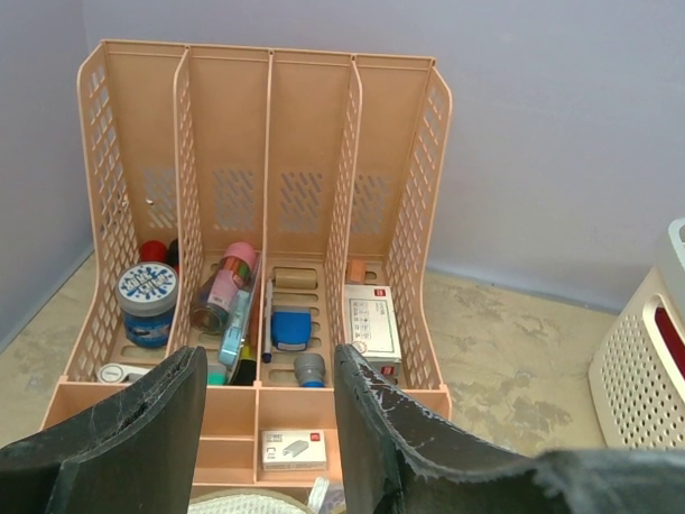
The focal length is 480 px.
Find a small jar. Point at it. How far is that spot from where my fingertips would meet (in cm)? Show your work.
Where the fingertips would meet: at (269, 352), depth: about 14.8 cm
Small jar: at (146, 286), depth: about 49.4 cm
Ahead = object depth - fingertip depth = 49.4 - 14.8 = 34.6 cm
Right of the fingertips: about -14.4 cm
Down from the fingertips: about -1.1 cm
Distance = sqrt(ahead^2 + right^2 + down^2) = sqrt(34.6^2 + (-14.4)^2 + (-1.1)^2) = 37.5 cm
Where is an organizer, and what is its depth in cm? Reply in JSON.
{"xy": [222, 171], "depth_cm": 54.8}
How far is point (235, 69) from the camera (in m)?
0.472
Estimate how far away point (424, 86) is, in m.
0.482
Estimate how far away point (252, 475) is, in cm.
40.2
